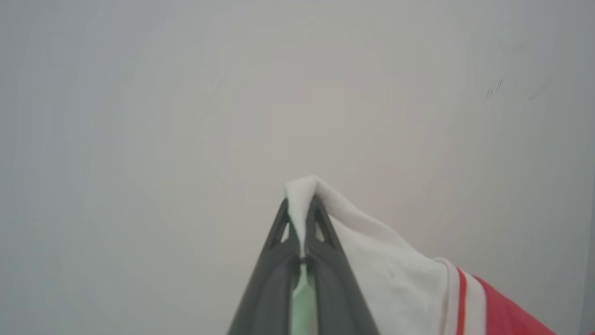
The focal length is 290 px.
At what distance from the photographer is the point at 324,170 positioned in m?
0.34

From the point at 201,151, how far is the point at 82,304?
7.92 inches

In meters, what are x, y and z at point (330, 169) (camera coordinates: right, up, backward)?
(0.040, -0.002, -0.339)

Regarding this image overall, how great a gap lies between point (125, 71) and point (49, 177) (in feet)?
0.44

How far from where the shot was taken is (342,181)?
13.54 inches

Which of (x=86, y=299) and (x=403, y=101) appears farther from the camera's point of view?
(x=403, y=101)

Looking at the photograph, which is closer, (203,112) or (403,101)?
(203,112)

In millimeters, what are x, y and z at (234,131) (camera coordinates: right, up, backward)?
(-66, 37, -299)

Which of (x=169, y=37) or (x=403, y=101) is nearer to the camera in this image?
(x=169, y=37)

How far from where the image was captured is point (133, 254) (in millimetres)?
300

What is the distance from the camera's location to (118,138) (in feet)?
0.93

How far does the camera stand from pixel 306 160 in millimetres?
324

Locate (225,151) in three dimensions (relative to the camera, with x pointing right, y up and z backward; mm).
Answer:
(-76, 17, -302)

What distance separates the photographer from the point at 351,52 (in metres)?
0.34

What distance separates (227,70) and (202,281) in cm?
22.6

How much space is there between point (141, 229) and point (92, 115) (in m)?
0.12

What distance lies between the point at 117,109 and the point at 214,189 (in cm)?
12.4

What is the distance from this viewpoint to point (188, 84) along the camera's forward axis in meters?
0.29

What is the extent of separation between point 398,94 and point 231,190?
0.784 ft

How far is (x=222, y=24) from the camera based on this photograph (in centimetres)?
30.1

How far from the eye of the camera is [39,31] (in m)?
0.30
